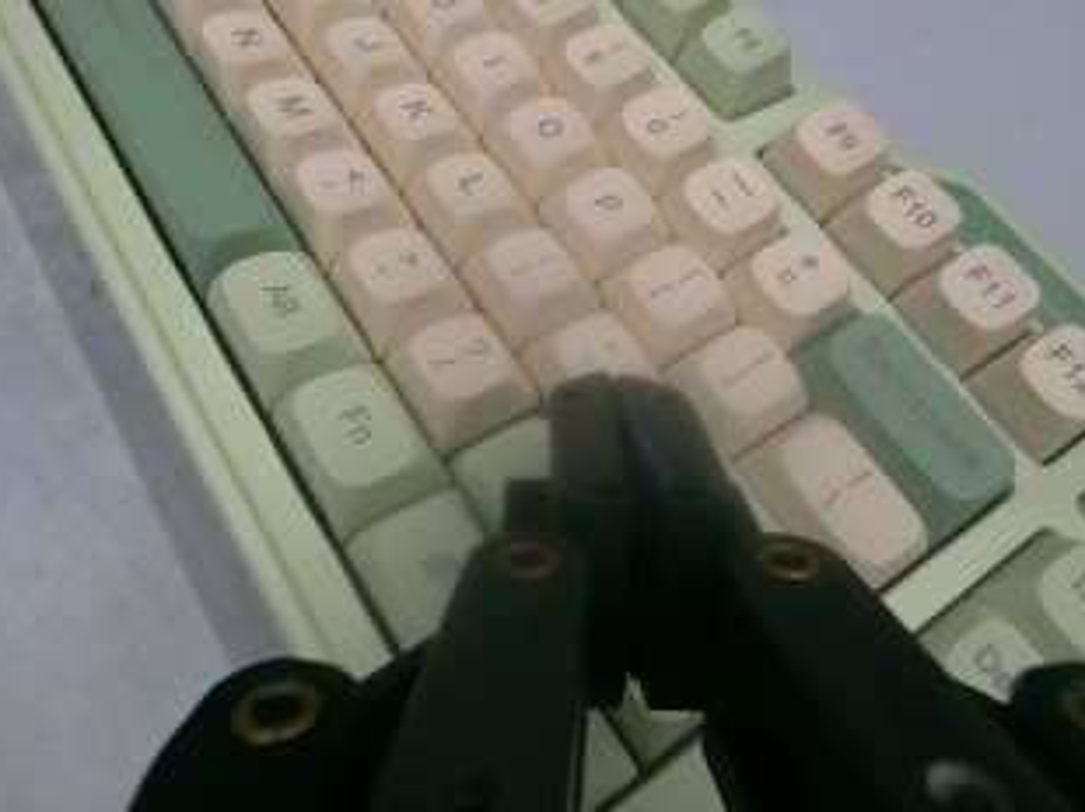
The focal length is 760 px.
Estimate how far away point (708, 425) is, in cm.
11.7
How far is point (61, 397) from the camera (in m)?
0.129
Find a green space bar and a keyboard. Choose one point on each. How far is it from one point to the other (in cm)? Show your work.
Green space bar: pixel (211, 201), depth ≈ 12.0 cm
Keyboard: pixel (432, 204), depth ≈ 12.7 cm
Gap across the image ≈ 3.4 cm
Depth gap = 12.7 − 12.0 = 0.7 cm
Total distance = √(gap across the image² + depth gap²) = √(3.4² + 0.7²) = 3.5 cm
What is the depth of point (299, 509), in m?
0.106
